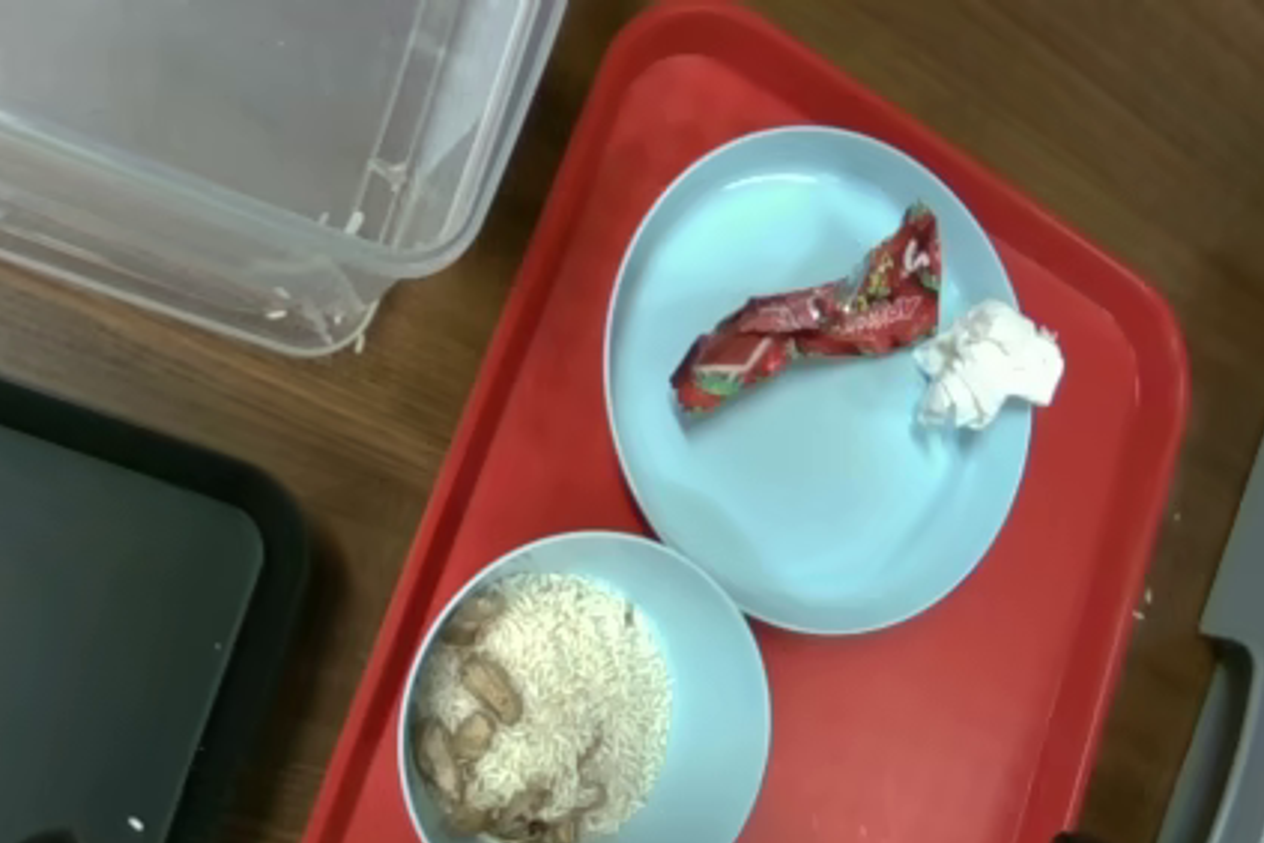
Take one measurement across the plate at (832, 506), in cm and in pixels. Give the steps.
Actual size ≈ 18.4 cm
Opposite edges: (782, 128), (847, 632)
Size in the image = √((847 - 782)² + (632 - 128)²) = 508 px
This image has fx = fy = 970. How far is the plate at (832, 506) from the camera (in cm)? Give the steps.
Depth = focal length · actual size / size in the image = 970 · 18.4 / 508 = 35.1 cm
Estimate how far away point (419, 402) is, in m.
0.319
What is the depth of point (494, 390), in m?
0.320
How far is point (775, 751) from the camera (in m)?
0.365
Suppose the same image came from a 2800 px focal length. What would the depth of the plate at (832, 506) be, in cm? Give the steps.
Depth = focal length · actual size / size in the image = 2800 · 18.4 / 508 = 101.4 cm
